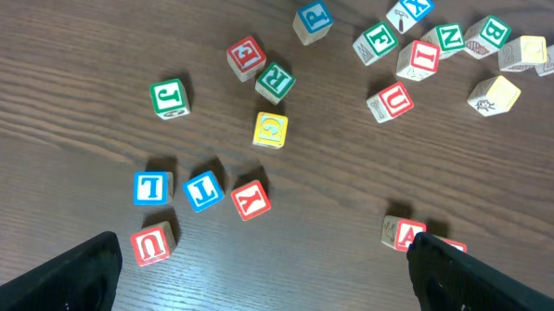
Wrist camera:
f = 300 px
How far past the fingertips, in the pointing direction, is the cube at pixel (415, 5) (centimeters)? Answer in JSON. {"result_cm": 28.1}
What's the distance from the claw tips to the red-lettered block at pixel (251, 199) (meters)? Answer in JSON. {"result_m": 0.192}
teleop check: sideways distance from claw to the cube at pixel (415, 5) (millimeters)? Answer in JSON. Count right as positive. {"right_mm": 164}
